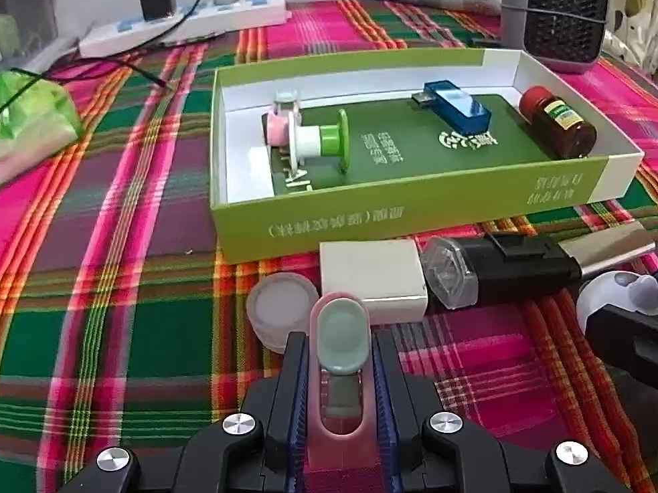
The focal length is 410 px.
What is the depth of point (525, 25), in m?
0.312
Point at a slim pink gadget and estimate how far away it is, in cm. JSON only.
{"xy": [339, 352], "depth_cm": 10.7}
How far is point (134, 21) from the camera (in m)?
0.414
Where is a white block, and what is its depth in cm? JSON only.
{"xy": [374, 278], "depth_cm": 15.2}
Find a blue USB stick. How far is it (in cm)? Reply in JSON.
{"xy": [454, 101], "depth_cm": 25.4}
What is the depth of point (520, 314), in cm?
16.2
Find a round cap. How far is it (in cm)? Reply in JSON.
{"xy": [280, 308], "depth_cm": 14.7}
